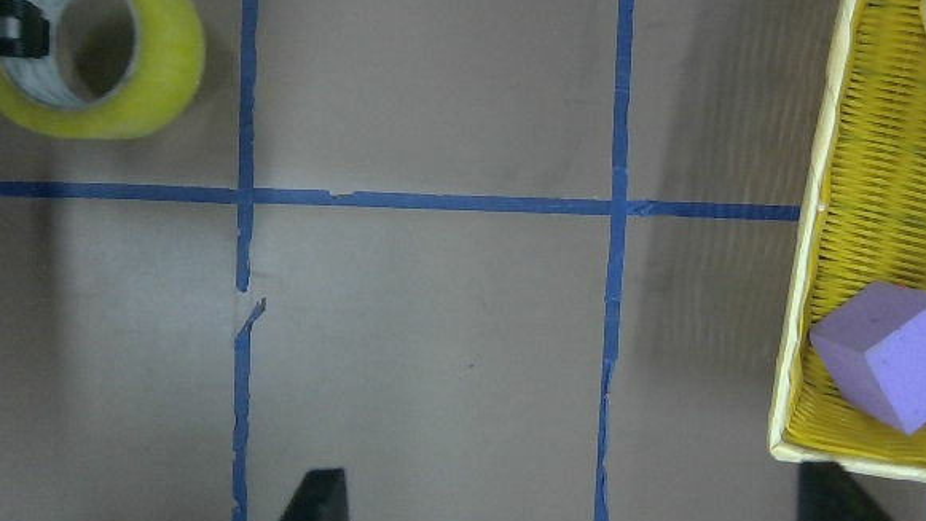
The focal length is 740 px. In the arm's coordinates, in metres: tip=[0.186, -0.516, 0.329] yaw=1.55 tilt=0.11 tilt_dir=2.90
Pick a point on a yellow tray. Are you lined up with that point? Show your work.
Yellow tray: pixel (912, 198)
Going straight down, the gripper lands at: (525, 302)
Error right in the image: about 0.255 m
Error up in the image: about 0.063 m
Image right, in the arm's axes = (cos(yaw), sin(yaw)) = (cos(1.55), sin(1.55)) = (0.021, 1.000)
Image up, in the arm's axes = (-sin(yaw), cos(yaw)) = (-1.000, 0.021)
Move = error right * image right + error up * image up = 0.255 * (0.021, 1.000) + 0.063 * (-1.000, 0.021) = (-0.058, 0.256) m
New position = tip + move = (0.186, -0.516) + (-0.058, 0.256) = (0.128, -0.260) m
Length of the move = sqrt((-0.058)^2 + 0.256^2) = 0.262 m
Lined up (within 0.02 m)? 0.262 >= 0.02, so no
